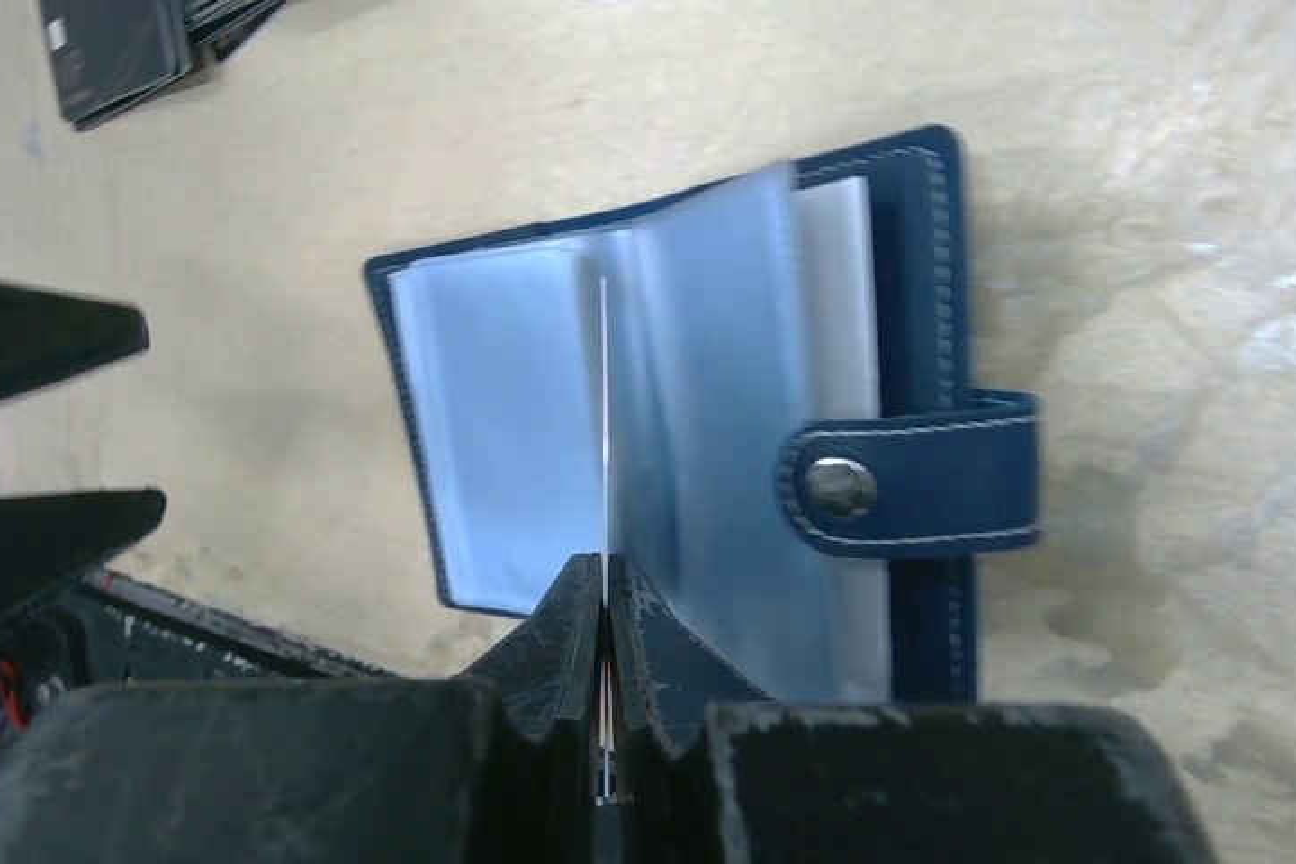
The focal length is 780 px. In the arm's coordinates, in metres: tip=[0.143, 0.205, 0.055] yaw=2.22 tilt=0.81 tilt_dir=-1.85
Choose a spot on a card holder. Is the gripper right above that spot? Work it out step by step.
Card holder: at (897, 490)
Where the gripper would land: (685, 536)
Error right in the picture ≈ 0.051 m
Error up in the picture ≈ 0.024 m
Picture right, in the arm's axes = (cos(yaw), sin(yaw)) = (cos(2.22), sin(2.22)) = (-0.605, 0.797)
Picture up, in the arm's axes = (-sin(yaw), cos(yaw)) = (-0.797, -0.605)
Move = error right × picture right + error up × picture up = 0.051 × (-0.605, 0.797) + 0.024 × (-0.797, -0.605) = (-0.050, 0.026) m
Goal = tip + move = (0.143, 0.205) + (-0.050, 0.026) = (0.093, 0.231) m
Distance to move = √((-0.050)² + 0.026²) = 0.056 m
Lined up (within 0.02 m)? 0.056 ≥ 0.02, so no
